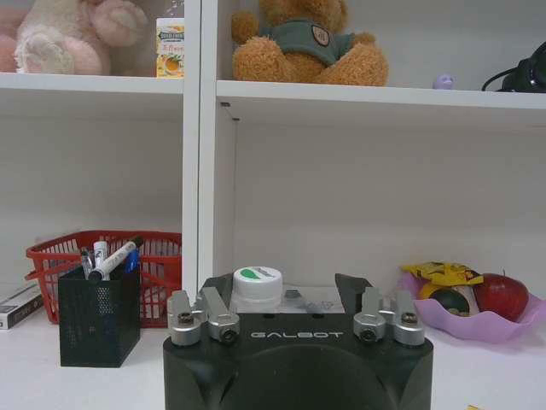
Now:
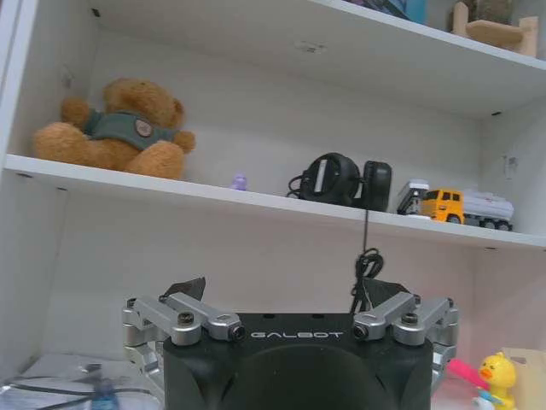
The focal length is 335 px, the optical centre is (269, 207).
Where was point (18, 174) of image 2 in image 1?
[221, 103]
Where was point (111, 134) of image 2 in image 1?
[291, 47]
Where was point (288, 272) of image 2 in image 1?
[475, 190]
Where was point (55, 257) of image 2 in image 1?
[234, 191]
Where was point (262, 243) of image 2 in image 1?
[444, 159]
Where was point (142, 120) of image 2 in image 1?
[317, 26]
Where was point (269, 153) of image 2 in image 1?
[448, 49]
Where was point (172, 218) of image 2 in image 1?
[343, 140]
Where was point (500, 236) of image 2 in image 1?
out of view
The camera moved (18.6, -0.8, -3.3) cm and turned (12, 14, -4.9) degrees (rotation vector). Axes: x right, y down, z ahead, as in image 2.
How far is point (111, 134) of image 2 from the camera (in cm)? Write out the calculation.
Same point in image 1: (291, 47)
Lens distortion: small
Without the rotation = (291, 47) rotated by (-12, -14, 4.9) degrees = (220, 124)
Shift in x = 220 - 111 = 109 px
Pixels from centre = 220 - 269 = -49 px
Depth = (focal length * move right - pixels from centre * move ahead) / shift = (335 * 18.6 - (-49) * (-3.3)) / 109 = (6231 - 161.7) / 109 = 6069.3 / 109 = 55.7 cm
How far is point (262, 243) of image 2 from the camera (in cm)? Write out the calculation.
Same point in image 1: (444, 159)
Lens distortion: small
Without the rotation = (444, 159) rotated by (-12, -14, 4.9) degrees = (350, 241)
Shift in x = 350 - 262 = 88 px
Pixels from centre = 350 - 269 = 81 px
Depth = (focal length * move right - pixels from centre * move ahead) / shift = (335 * 18.6 - 81 * (-3.3)) / 88 = (6231 - (-267.3)) / 88 = 6498.3 / 88 = 73.8 cm
